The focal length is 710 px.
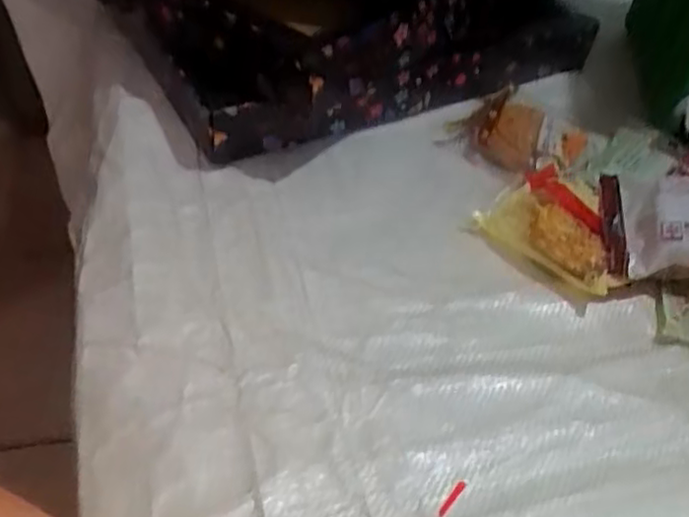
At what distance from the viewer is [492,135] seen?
62.2cm

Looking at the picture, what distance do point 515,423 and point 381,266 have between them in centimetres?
16.2

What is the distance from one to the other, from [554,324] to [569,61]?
30.4 centimetres

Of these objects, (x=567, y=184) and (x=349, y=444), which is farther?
(x=567, y=184)

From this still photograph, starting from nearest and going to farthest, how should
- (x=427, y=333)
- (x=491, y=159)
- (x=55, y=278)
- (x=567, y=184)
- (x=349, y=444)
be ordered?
(x=349, y=444), (x=427, y=333), (x=567, y=184), (x=491, y=159), (x=55, y=278)

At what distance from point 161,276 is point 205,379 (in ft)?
0.338

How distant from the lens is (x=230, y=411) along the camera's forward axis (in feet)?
1.506

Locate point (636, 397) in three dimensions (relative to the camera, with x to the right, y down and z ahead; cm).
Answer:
(19.9, 9.4, 47.8)

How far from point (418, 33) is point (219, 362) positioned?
0.308 metres

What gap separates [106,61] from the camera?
2.599ft

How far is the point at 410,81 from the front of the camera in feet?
2.099

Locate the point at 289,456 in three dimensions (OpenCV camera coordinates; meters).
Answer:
(-0.034, 0.122, 0.440)

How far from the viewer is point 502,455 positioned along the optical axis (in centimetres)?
44.5

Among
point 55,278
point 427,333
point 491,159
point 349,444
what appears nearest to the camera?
point 349,444

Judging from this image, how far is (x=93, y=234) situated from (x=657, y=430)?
1.462ft

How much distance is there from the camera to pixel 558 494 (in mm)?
431

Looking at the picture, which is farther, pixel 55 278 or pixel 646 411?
pixel 55 278

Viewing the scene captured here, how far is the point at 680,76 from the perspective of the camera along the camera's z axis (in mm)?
626

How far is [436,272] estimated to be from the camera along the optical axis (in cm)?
55.1

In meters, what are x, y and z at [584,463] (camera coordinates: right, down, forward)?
(0.152, 0.130, 0.446)

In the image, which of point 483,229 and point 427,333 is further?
point 483,229

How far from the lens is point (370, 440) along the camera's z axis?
45.1cm

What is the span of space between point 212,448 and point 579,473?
0.228 metres
